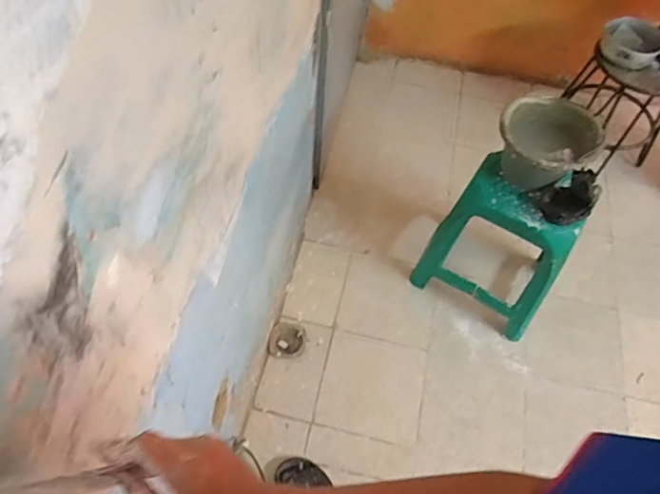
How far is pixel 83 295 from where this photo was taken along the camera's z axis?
492 millimetres

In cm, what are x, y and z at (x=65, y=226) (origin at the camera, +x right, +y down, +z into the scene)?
(-21.5, -1.7, 43.5)

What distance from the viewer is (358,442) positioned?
151.2 centimetres

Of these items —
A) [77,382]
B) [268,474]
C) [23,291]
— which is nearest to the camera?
[23,291]

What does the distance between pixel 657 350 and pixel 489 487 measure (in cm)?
154.5

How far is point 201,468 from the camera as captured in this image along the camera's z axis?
0.388 metres

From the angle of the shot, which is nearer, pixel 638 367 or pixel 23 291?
pixel 23 291

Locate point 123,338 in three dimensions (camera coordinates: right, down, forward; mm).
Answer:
(-232, 103, 601)

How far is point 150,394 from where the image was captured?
72.2cm

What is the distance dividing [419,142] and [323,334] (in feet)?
3.100

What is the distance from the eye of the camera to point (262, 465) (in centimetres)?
141.0

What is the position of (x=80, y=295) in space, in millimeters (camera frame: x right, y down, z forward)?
(-227, 45, 488)

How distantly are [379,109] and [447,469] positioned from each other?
138.1 cm

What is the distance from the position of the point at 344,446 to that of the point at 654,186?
5.351ft

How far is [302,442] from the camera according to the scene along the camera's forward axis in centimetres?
148.3

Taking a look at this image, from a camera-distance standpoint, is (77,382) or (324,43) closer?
(77,382)

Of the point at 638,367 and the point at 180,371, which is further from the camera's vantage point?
the point at 638,367

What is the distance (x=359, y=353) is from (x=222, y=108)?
105.4 centimetres

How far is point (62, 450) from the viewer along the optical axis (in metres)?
0.515

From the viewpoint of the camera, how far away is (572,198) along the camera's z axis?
4.519 ft

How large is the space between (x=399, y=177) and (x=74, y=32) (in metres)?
1.727

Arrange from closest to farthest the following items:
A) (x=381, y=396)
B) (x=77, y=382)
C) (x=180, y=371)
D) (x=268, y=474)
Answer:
(x=77, y=382) < (x=180, y=371) < (x=268, y=474) < (x=381, y=396)

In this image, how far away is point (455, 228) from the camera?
154.1 cm
